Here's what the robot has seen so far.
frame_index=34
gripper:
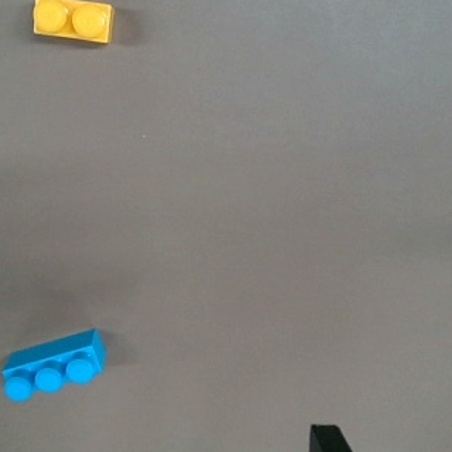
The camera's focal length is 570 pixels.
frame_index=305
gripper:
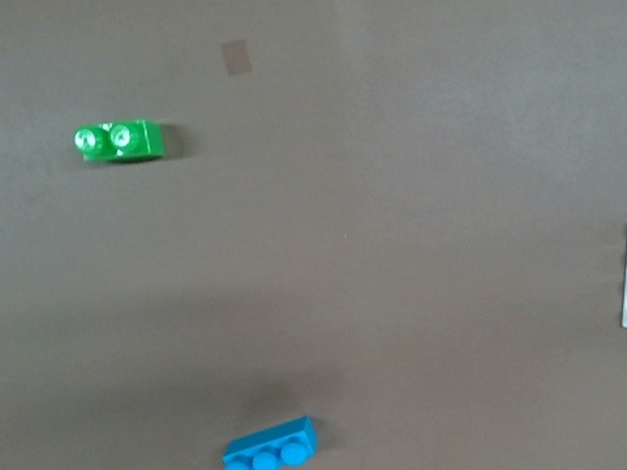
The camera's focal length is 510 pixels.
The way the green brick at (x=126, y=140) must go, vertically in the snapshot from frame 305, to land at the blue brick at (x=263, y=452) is down.
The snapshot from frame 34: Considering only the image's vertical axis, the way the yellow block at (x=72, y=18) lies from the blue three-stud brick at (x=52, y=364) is up.
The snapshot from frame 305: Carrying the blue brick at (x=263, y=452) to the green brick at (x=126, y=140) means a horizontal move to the left in the frame.
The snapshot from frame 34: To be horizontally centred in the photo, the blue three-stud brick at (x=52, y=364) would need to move right.
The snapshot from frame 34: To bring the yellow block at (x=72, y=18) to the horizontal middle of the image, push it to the right.
